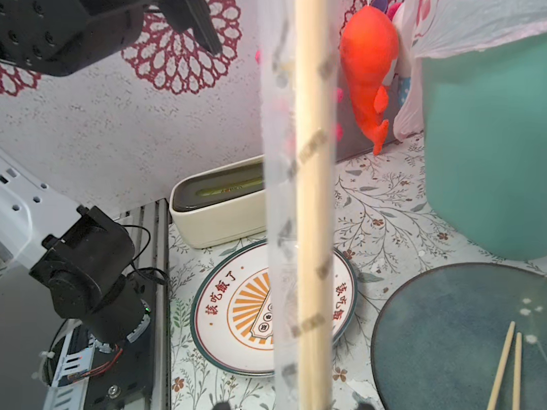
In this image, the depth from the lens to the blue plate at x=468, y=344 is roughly 304 millimetres.
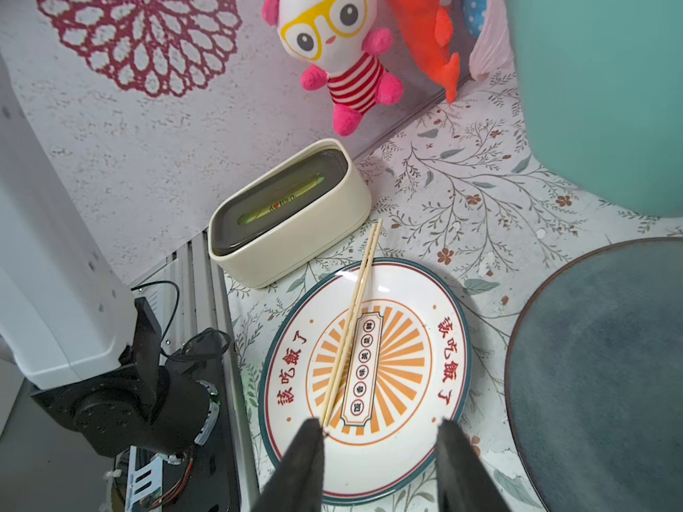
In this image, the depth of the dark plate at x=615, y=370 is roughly 221 millimetres.
